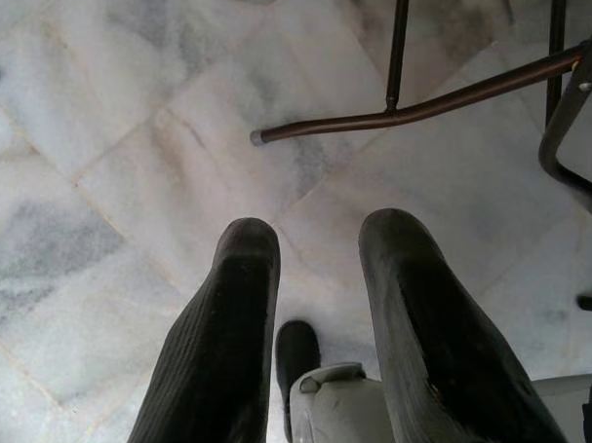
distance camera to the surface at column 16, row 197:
64 centimetres
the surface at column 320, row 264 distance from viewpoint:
67 centimetres
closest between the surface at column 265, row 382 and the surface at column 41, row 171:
The surface at column 265, row 382
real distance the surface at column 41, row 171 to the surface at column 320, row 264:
49 centimetres
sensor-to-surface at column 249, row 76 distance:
69 centimetres
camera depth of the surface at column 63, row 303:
63 centimetres
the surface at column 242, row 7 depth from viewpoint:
70 centimetres
